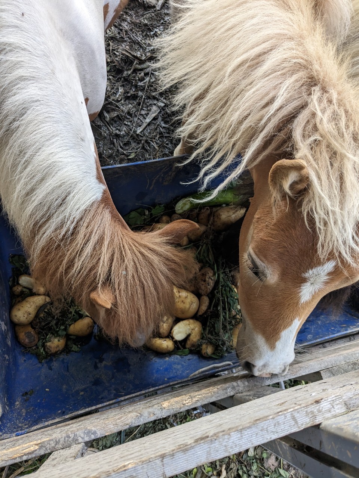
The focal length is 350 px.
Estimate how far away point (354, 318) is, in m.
0.929
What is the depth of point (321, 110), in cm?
47.5
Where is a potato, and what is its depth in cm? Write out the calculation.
Position in the image: (27, 309)
Edges: (11, 320), (46, 295)
Apparent size = √((46 - 11)² + (320 - 295)²) = 43 px
True size ≈ 9.5 cm
Distance = focal length · true size / apparent size = 350 · 9.5 / 43 = 77.3 cm
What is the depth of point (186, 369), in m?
0.822
